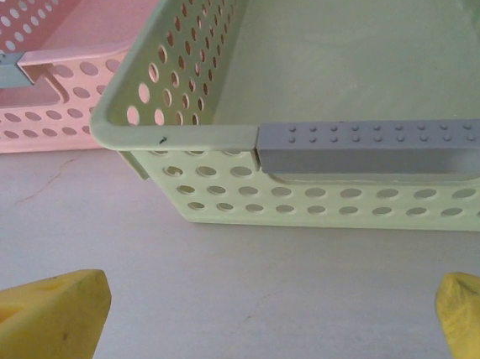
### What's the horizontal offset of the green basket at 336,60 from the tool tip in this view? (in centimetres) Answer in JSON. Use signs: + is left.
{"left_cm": -4.9}

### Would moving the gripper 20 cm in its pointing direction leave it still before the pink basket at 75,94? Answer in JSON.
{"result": false}

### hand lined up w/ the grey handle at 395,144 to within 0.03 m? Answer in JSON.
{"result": false}

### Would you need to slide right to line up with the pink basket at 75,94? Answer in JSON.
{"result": false}

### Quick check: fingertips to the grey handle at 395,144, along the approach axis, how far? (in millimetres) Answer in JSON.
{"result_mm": 21}

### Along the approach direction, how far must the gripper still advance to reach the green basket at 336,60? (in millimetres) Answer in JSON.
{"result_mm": 190}

